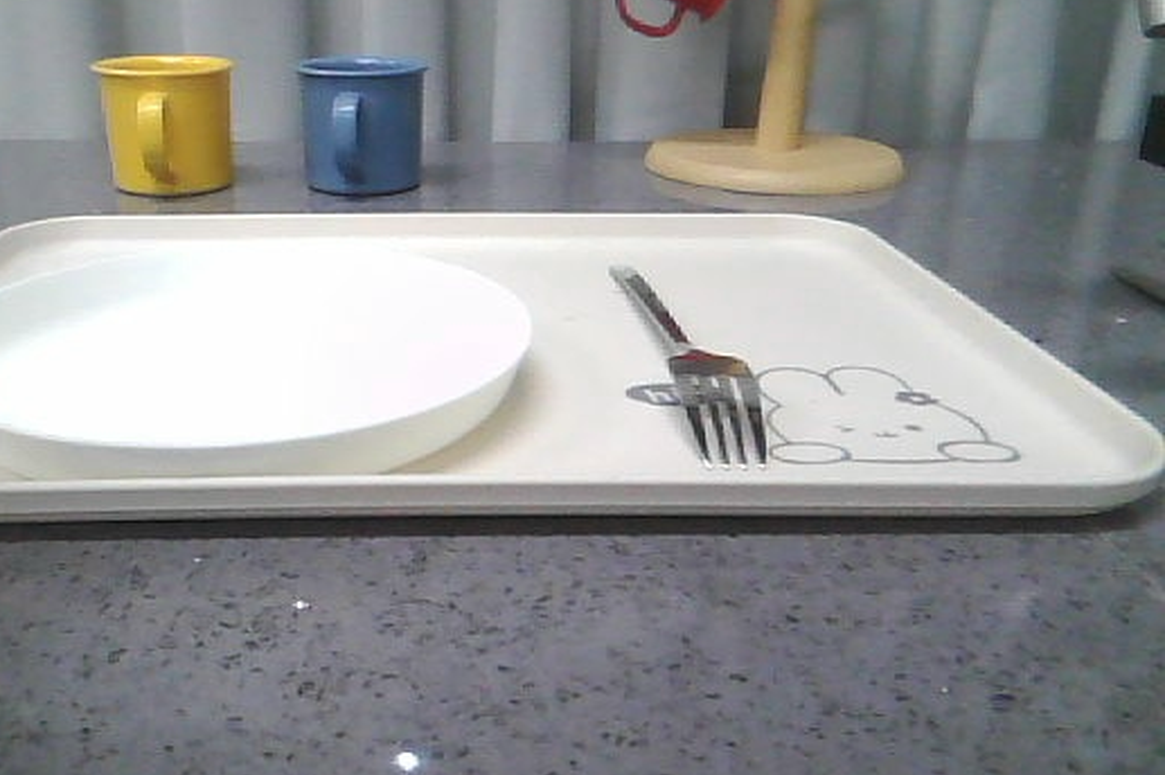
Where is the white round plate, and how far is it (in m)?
(25, 370), 0.362 m
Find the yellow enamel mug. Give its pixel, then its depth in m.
(167, 113), 0.589 m
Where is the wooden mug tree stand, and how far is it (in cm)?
(776, 156), 66.5 cm
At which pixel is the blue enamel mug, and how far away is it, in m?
(361, 111), 0.592 m
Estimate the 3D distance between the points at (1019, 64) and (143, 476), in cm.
72.3
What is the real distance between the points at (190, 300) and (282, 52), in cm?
40.4
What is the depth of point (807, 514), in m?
0.269
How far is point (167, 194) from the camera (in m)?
0.607
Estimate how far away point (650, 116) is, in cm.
77.1
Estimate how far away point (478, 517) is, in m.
0.276
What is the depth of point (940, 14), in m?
0.813
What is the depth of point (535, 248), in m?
0.503
